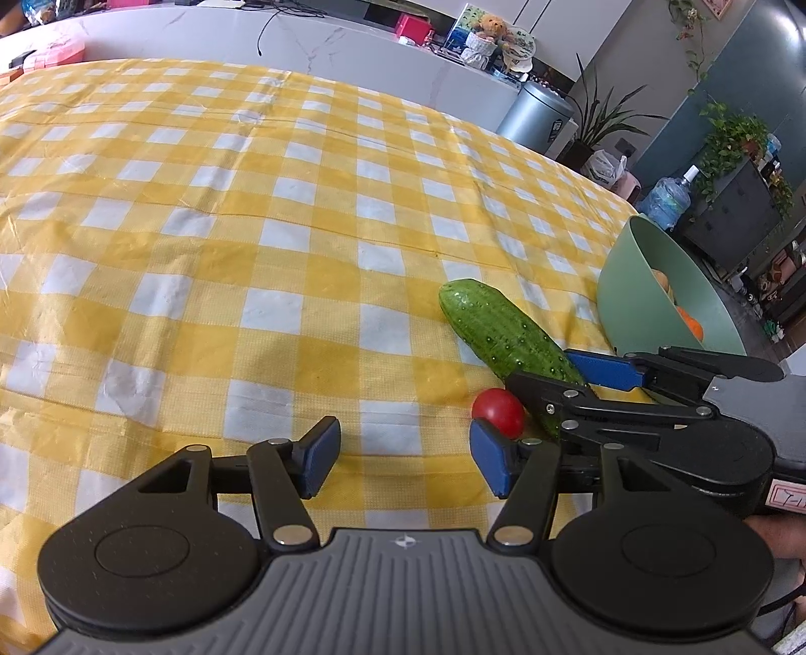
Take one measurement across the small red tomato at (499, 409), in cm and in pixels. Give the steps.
Real span ≈ 2.9 cm
Endpoints: (476, 396), (525, 424)
Span in the image = sqrt((525 - 476)^2 + (424 - 396)^2) = 56 px
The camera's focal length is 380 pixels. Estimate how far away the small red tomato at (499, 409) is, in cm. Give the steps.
Distance from the camera = focal length * real span / span in the image = 380 * 2.9 / 56 = 19.7 cm
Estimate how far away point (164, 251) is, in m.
0.175
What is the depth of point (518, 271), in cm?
28.8
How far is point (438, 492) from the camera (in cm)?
16.4
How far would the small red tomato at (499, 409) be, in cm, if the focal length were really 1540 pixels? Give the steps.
Distance from the camera = focal length * real span / span in the image = 1540 * 2.9 / 56 = 79.8 cm
